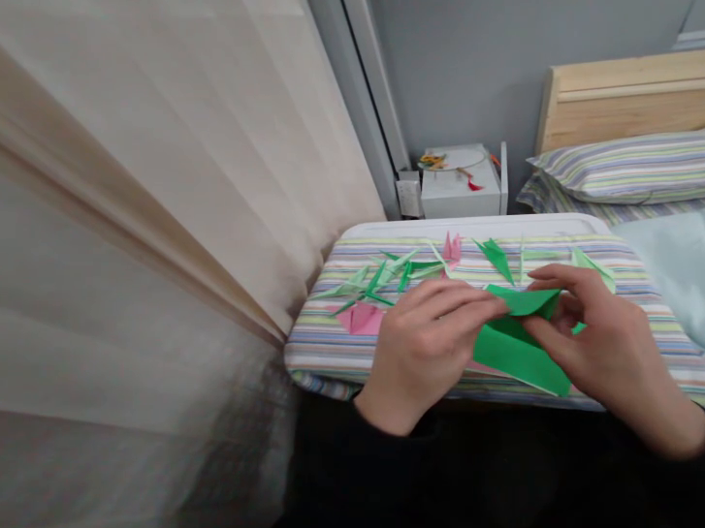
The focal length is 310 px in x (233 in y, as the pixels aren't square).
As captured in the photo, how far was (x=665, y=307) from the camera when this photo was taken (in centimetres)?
30.6

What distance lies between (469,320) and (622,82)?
126.3 cm

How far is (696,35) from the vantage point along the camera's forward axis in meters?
0.724

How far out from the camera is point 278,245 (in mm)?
436

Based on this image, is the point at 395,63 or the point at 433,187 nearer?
the point at 433,187

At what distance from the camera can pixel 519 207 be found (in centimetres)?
137.8

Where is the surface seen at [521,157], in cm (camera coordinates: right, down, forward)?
(75.0, -64.2, 121.7)

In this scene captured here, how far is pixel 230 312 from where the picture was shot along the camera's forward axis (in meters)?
0.389

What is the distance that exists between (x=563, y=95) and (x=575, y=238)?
0.849 meters

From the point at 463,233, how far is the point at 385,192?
0.542 m

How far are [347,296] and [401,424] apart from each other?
0.935 ft

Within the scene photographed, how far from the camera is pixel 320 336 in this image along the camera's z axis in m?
0.445

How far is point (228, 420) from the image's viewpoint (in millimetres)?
398

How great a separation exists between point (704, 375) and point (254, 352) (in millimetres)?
527

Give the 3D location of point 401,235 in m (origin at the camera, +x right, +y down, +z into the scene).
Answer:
(0.090, -0.070, 0.561)

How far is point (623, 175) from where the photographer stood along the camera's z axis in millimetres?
660

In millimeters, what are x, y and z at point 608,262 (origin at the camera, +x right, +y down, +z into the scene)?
(374, 0, 378)

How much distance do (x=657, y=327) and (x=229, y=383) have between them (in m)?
0.505

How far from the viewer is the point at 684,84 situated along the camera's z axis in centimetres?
71.1
